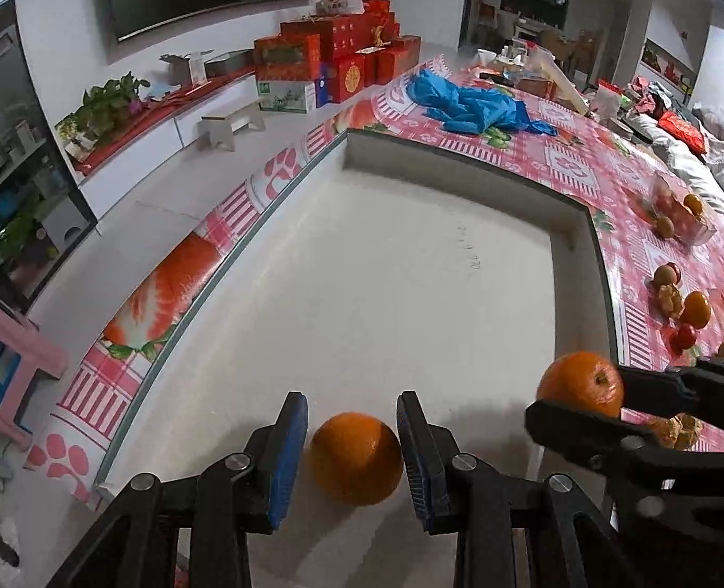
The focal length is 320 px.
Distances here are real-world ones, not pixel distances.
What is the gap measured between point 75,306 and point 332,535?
1.217 metres

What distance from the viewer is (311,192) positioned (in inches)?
8.55

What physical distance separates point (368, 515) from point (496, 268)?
0.167m

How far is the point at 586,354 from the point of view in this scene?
0.347ft

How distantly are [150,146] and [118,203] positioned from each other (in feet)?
0.945

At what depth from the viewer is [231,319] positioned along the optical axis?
16.2cm

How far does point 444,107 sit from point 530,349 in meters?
0.345

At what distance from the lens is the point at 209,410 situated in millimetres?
139

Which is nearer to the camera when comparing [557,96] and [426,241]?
[426,241]

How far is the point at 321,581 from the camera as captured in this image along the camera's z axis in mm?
95

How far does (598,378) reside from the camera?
0.095 meters

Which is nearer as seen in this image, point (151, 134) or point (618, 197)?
point (618, 197)

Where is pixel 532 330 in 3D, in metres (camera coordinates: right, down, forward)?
(0.102, 0.020, 0.175)

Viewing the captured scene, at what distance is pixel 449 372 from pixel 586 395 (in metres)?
0.075

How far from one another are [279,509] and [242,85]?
1930mm

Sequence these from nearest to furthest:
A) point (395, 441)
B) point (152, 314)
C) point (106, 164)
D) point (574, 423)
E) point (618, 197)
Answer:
point (574, 423), point (395, 441), point (152, 314), point (618, 197), point (106, 164)

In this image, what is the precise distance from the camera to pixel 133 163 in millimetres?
1051

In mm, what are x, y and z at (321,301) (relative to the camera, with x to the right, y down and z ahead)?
(-23, 4, 181)

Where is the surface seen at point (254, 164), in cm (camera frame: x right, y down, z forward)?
(-46.4, -57.3, 128.6)

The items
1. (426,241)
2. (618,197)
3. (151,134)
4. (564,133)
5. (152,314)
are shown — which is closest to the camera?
(152,314)

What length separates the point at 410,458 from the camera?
0.088 m

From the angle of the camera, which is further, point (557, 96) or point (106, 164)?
point (106, 164)

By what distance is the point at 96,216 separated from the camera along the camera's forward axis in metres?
0.977
